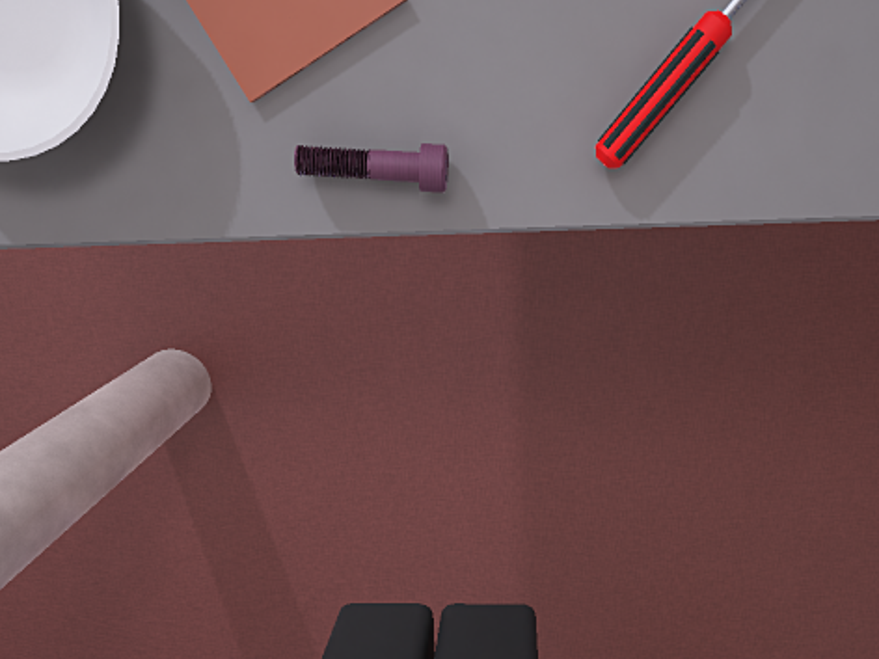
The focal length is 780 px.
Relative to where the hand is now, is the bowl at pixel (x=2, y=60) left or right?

Left

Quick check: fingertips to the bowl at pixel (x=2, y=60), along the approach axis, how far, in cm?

23.9 cm

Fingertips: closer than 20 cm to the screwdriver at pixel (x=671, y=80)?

No

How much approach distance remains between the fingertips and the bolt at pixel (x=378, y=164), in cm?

22.8 cm

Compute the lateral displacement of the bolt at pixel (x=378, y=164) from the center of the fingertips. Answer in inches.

1.7 in to the left

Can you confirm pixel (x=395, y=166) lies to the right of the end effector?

No

